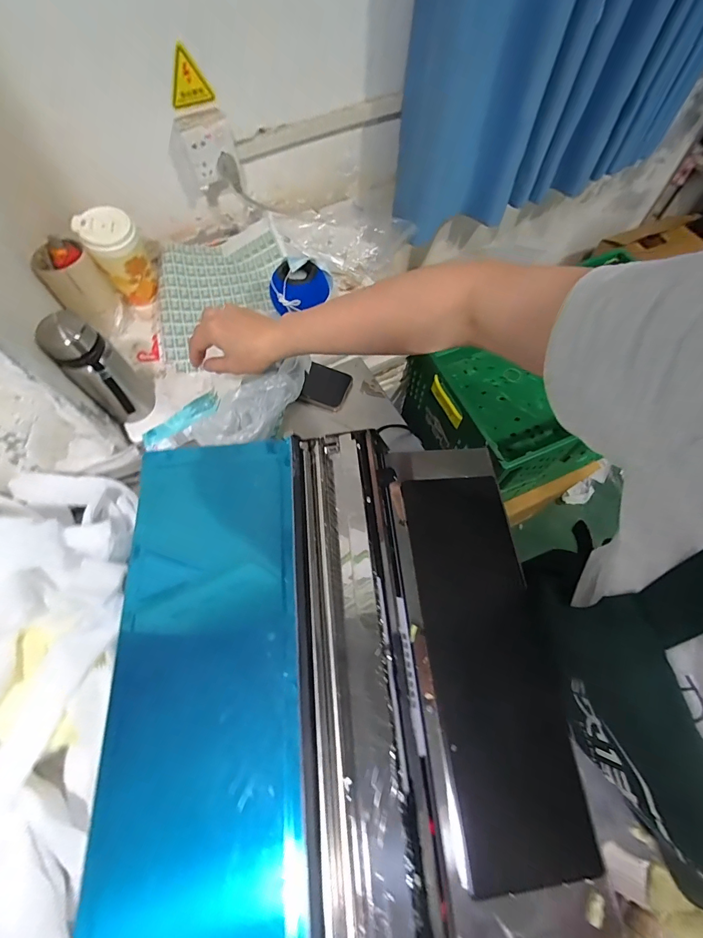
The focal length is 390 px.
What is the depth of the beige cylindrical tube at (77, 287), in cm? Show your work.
Opposite edges: (42, 244), (117, 333)
True span ≈ 20.4 cm
Span in pixels = √((117 - 42)² + (333 - 244)²) = 116 px
Depth = focal length × true span / span in pixels = 390 × 20.4 / 116 = 68.6 cm
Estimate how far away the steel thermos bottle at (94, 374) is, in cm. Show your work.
Opposite edges: (44, 318), (149, 413)
True span ≈ 21.1 cm
Span in pixels = √((149 - 44)² + (413 - 318)²) = 142 px
Depth = focal length × true span / span in pixels = 390 × 21.1 / 142 = 58.0 cm
